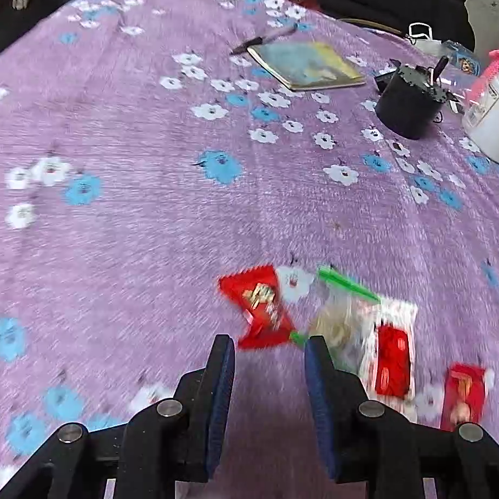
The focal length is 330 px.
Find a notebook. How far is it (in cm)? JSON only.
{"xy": [301, 66], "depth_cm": 29.9}
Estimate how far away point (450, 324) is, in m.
0.194
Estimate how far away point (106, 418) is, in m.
0.123
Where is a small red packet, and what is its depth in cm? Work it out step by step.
Position in the image: (253, 289)
Edge pixels: (244, 271), (269, 346)
Apparent size = sqrt((269 - 244)^2 + (346 - 271)^2) = 79 px
True size ≈ 4.2 cm
Distance = focal length * true size / apparent size = 330 * 4.2 / 79 = 17.5 cm
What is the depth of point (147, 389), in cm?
13.5
